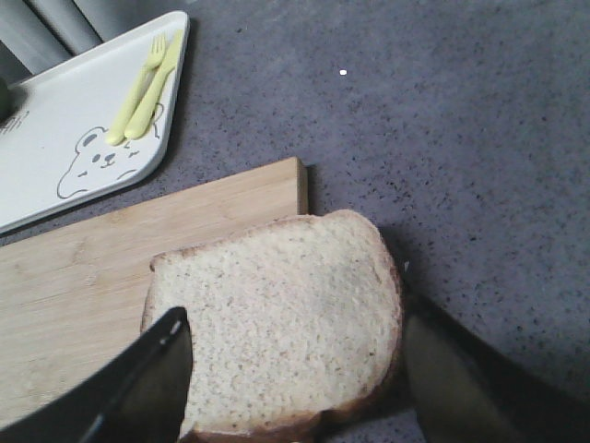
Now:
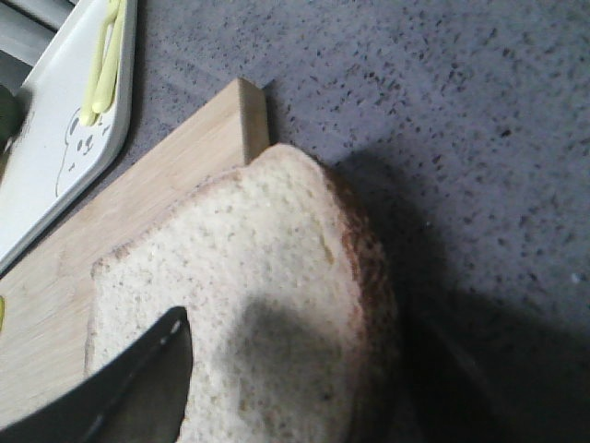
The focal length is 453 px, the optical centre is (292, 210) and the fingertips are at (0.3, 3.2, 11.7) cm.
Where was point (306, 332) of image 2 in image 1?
[360, 318]
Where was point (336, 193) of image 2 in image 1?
[386, 245]
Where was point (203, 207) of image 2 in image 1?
[278, 234]
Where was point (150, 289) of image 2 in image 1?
[221, 281]
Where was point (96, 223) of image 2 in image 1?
[130, 227]
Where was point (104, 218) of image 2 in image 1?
[141, 225]
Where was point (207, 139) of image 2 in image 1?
[263, 190]
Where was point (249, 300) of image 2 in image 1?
[316, 297]
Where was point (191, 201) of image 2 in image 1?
[267, 229]
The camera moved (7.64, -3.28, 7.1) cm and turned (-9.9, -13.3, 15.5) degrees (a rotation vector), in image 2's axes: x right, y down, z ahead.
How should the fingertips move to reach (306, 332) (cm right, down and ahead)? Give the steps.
Same point in image 1: (360, 318)
Lens distortion: small
Without the rotation = (360, 318) rotated by (9.9, 13.3, -15.5) degrees = (487, 205)
Shift in x = 487 − 306 = 181 px
Pixels from centre = 487 − 292 = 195 px
Depth = (focal length × move right − pixels from centre × move ahead) / shift = (453 × 7.64 − 195 × 7.1) / 181 = (3460.92 − 1384.5) / 181 = 2076.42 / 181 = 11.5 cm
Right of the camera = (x − centre x) × depth / focal length = (306 − 292) × 11.5 / 453 = 0.4 cm
Down from the camera = (y − centre y) × depth / focal length = (332 − 210) × 11.5 / 453 = 3.1 cm
Offset = (right, down, depth) − fingertips = (0.4, 3.1, 11.5) − (0.3, 3.2, 11.7) = (0.1, -0.1, -0.2) cm
Between the fingers? yes
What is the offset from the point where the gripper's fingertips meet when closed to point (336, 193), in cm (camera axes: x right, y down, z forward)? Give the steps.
Same point in image 1: (386, 245)
Lens distortion: small
Without the rotation = (386, 245) rotated by (9.9, 13.3, -15.5) degrees = (499, 123)
Shift in x = 499 − 336 = 163 px
Pixels from centre = 499 − 292 = 207 px
Depth = (focal length × move right − pixels from centre × move ahead) / shift = (453 × 7.64 − 207 × 7.1) / 163 = (3460.92 − 1469.7) / 163 = 1991.22 / 163 = 12.2 cm
Right of the camera = (x − centre x) × depth / focal length = (336 − 292) × 12.2 / 453 = 1.2 cm
Down from the camera = (y − centre y) × depth / focal length = (193 − 210) × 12.2 / 453 = -0.5 cm
Offset = (right, down, depth) − fingertips = (1.2, -0.5, 12.2) − (0.3, 3.2, 11.7) = (0.9, -3.7, 0.5) cm
Between the fingers? no
